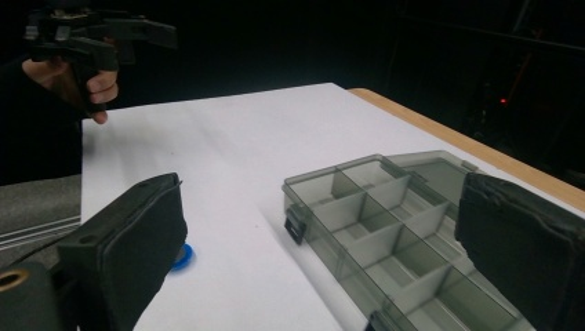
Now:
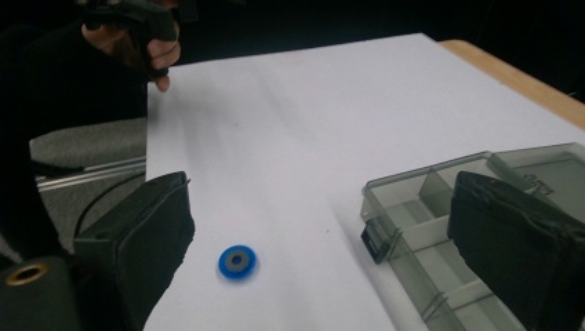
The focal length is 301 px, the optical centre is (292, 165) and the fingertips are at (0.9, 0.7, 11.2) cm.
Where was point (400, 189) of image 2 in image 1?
[315, 187]
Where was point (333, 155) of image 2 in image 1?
[259, 170]
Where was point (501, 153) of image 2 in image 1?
[390, 157]
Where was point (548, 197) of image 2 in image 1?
[426, 185]
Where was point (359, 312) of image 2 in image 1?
[285, 283]
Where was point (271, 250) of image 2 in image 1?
[206, 245]
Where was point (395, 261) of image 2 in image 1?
[314, 242]
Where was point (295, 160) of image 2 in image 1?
[227, 176]
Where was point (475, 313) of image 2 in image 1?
[378, 271]
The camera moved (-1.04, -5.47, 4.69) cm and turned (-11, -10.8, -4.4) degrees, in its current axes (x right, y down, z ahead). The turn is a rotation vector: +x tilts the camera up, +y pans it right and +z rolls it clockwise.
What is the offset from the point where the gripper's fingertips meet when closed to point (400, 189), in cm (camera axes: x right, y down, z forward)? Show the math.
Match in image 1: (315, 187)
Lens distortion: small
Corrected for the turn = (315, 187) rotated by (11, 10.8, 4.4) degrees = (374, 133)
Shift in y = 133 - 189 = -56 px
Pixels from centre = 133 - 165 = -32 px
Depth = (focal length * move down - pixels from centre * move ahead) / shift = (301 * (-5.47) - (-32) * 4.69) / (-56) = (-1646.47 - (-150.08)) / (-56) = -1496.39 / (-56) = 26.7 cm
Right of the camera = (x - centre x) * depth / focal length = (400 - 292) * 26.7 / 301 = 9.6 cm
Down from the camera = (y - centre y) * depth / focal length = (189 - 165) * 26.7 / 301 = 2.1 cm
From the fingertips = (right, down, depth) - fingertips = (9.6, 2.1, 26.7) - (0.9, 0.7, 11.2) = (8.7, 1.4, 15.5) cm
Is that point where the fingertips would close? no
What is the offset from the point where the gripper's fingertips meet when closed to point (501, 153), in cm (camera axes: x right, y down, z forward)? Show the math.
Match in image 1: (390, 157)
Lens distortion: small
Corrected for the turn = (390, 157) rotated by (11, 10.8, 4.4) degrees = (464, 106)
Shift in y = 106 - 153 = -47 px
Pixels from centre = 106 - 165 = -59 px
Depth = (focal length * move down - pixels from centre * move ahead) / shift = (301 * (-5.47) - (-59) * 4.69) / (-47) = (-1646.47 - (-276.71)) / (-47) = -1369.76 / (-47) = 29.1 cm
Right of the camera: about 20.5 cm
Down from the camera: about -1.1 cm
From the fingertips = (right, down, depth) - fingertips = (20.5, -1.1, 29.1) - (0.9, 0.7, 11.2) = (19.6, -1.8, 17.9) cm
Is that point where the fingertips would close? no
